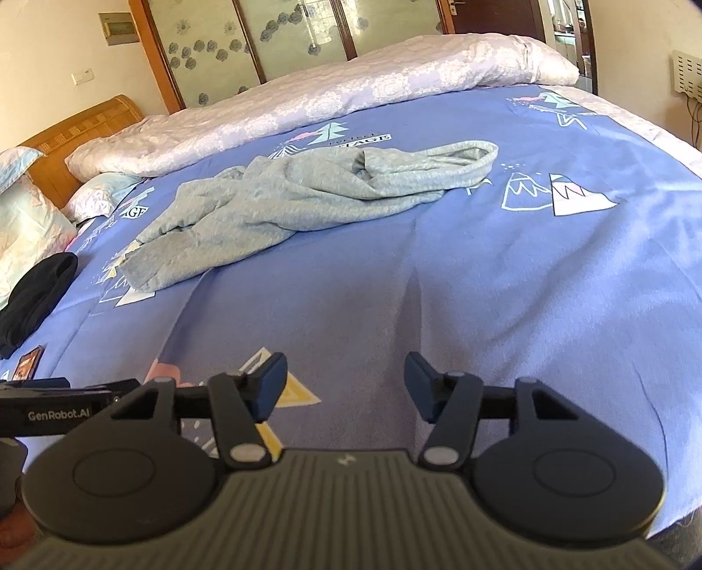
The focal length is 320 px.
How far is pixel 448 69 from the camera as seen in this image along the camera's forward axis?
711 millimetres

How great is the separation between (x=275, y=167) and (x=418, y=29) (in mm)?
2029

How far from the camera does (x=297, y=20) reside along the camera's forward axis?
5.381ft

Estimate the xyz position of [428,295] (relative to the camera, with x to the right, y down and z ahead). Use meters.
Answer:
(0.062, 0.010, 0.237)

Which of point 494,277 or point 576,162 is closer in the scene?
point 494,277

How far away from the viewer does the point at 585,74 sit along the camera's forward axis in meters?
1.72

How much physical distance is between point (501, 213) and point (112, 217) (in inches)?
37.46

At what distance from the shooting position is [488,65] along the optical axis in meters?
0.69

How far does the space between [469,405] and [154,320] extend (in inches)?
13.51

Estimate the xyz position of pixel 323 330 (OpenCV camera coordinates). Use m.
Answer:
(-0.016, 0.036, 0.241)

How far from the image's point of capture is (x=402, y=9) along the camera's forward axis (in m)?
1.56

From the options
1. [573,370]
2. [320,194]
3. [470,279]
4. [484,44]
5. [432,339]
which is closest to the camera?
[573,370]

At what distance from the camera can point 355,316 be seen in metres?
0.24

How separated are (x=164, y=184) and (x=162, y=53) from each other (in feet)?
5.98

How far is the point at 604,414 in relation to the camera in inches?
4.99

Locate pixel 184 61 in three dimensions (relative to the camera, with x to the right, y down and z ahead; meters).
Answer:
(-1.153, -1.585, 1.749)

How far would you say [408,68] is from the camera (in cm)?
74.5

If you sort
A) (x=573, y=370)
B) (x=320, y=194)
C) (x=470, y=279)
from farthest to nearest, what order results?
1. (x=320, y=194)
2. (x=470, y=279)
3. (x=573, y=370)

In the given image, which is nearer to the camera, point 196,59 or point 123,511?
point 123,511

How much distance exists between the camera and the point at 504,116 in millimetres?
539

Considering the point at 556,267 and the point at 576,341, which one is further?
the point at 556,267

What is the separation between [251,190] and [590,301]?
15.86 inches

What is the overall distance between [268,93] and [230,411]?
1386 mm
